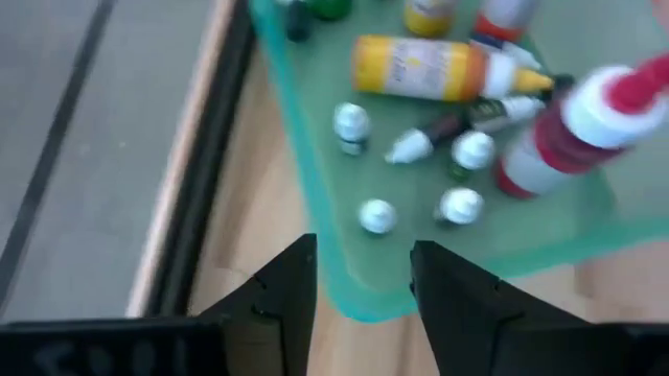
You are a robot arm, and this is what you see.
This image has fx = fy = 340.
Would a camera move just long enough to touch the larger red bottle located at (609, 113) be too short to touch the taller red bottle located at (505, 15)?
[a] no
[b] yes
b
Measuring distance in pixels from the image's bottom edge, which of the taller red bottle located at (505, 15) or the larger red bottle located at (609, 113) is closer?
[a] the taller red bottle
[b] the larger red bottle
b
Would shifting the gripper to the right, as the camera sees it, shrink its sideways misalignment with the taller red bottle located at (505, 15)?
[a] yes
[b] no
a
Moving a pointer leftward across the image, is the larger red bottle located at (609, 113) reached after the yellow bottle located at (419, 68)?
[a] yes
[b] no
b
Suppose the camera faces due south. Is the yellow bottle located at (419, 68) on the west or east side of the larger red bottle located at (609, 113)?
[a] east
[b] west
a
